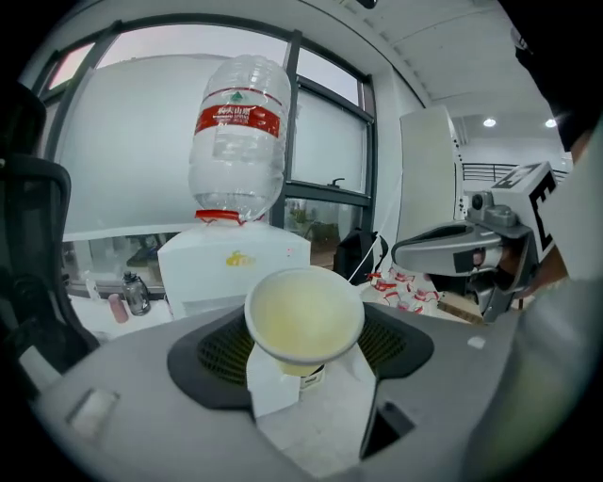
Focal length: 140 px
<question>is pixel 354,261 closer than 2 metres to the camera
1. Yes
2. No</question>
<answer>1</answer>
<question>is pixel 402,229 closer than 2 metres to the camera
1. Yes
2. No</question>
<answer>1</answer>
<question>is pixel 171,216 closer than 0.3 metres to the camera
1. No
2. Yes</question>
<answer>1</answer>
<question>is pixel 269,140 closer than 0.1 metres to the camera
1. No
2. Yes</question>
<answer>1</answer>
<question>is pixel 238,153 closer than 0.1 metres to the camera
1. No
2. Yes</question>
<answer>1</answer>
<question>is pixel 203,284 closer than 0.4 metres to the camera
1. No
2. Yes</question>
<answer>2</answer>
